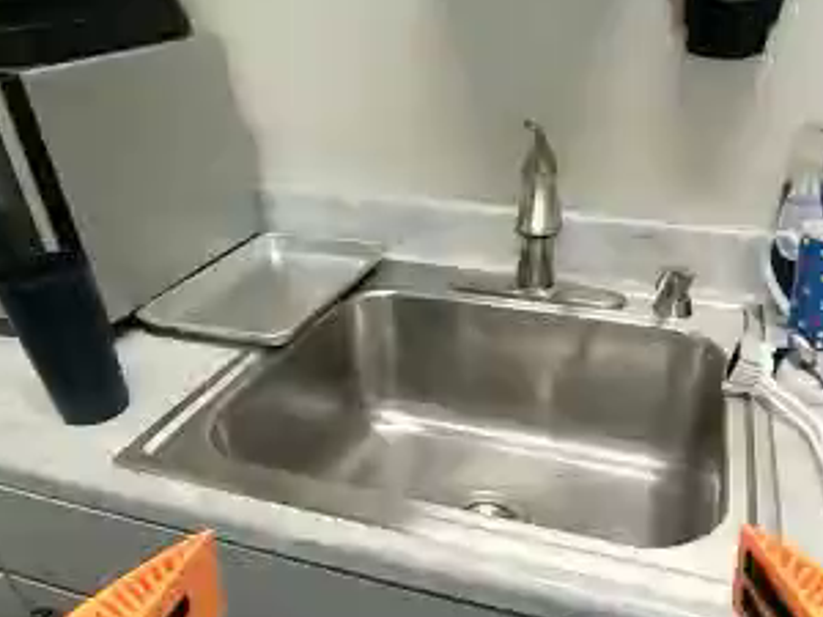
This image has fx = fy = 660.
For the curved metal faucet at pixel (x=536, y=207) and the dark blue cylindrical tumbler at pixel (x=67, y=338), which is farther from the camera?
the curved metal faucet
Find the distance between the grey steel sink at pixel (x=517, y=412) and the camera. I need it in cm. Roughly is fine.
101 centimetres, roughly.
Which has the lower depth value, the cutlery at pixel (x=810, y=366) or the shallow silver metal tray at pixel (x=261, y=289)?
The cutlery, by the look of it.
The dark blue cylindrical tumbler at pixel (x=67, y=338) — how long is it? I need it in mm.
It's 179 millimetres long.
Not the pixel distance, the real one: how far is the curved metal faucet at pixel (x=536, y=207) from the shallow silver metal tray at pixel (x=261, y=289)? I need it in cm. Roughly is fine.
The distance is about 42 centimetres.
